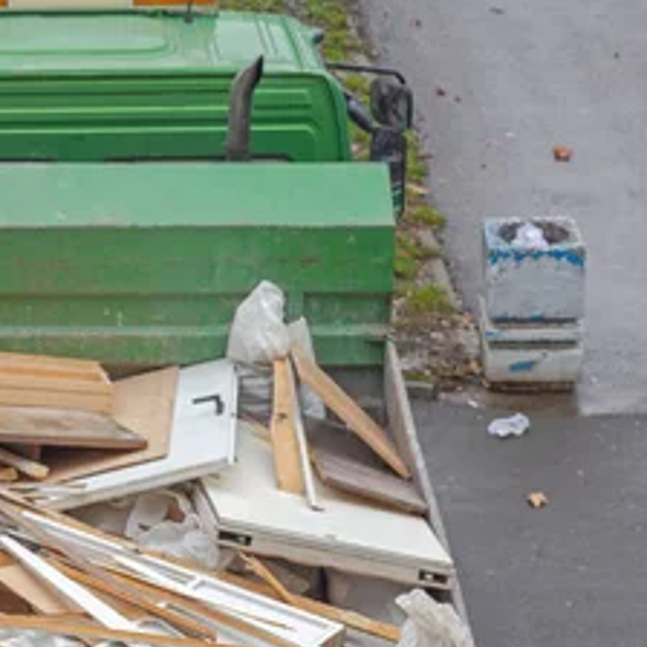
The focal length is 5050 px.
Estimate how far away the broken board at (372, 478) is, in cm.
1628.3
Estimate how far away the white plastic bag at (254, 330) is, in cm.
1715.2
